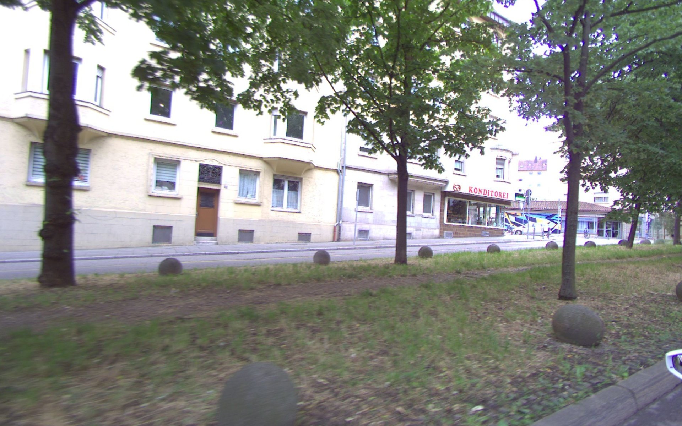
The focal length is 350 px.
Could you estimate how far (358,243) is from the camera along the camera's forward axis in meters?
18.5

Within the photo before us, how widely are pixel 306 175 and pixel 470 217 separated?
1438 centimetres

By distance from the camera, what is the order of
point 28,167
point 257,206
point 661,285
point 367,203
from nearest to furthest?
point 661,285, point 28,167, point 257,206, point 367,203

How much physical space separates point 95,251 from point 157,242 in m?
2.95

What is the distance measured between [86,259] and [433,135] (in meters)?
11.4

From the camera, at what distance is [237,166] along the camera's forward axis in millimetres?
17764

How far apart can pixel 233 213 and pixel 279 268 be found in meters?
10.2

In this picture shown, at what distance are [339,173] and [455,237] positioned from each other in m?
9.06

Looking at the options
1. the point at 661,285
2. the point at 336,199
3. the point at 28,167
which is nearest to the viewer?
the point at 661,285

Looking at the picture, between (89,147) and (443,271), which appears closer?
(443,271)

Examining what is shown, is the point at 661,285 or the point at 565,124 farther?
the point at 661,285

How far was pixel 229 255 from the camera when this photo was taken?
12.9 meters

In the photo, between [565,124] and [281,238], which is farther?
[281,238]

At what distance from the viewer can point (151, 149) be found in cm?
1573

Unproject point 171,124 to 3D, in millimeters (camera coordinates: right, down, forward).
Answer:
(-7929, -4017, 16122)

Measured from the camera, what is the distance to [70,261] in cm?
629

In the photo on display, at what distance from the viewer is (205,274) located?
23.8ft

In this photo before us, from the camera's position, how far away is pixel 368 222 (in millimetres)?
21729

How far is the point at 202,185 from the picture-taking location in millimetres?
17185

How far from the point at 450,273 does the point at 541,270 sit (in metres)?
2.06

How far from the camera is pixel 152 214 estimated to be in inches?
619

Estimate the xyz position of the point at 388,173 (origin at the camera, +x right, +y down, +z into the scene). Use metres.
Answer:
(2.84, -2.62, 22.41)

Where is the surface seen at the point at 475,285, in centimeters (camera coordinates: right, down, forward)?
(250, 128, 664)
